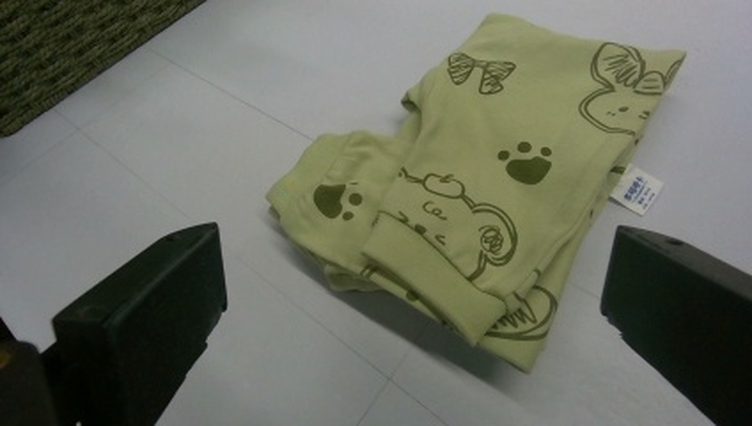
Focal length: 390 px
the small white tag @ <637, 192> width: 2.0 cm
range to the small white tag @ <637, 192>: 21.7 cm
